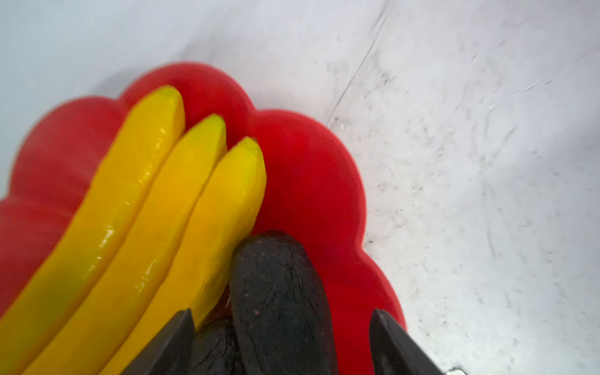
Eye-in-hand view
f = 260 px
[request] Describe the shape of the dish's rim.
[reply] Scalloped, with rounded lobes
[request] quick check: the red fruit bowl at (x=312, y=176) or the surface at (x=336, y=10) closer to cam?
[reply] the red fruit bowl at (x=312, y=176)
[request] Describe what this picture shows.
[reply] A red scalloped dish holding yellow banana-like objects and dark, rounded objects sits on a scuffed whitish surface, with dark gripper tips at the bottom edge.
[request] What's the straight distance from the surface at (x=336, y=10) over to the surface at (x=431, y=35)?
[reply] 7.2 centimetres
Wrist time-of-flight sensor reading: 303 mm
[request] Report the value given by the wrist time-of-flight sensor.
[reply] The wrist time-of-flight sensor reads 303 mm.
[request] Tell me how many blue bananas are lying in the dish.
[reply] The bananas are yellow, not blue, and three are visible.
